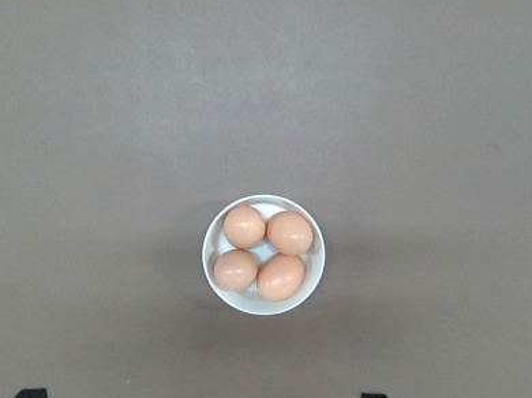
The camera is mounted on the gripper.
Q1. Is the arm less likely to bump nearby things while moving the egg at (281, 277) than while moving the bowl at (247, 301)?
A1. yes

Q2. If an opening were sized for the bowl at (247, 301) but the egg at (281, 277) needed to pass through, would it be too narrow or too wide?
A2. too wide

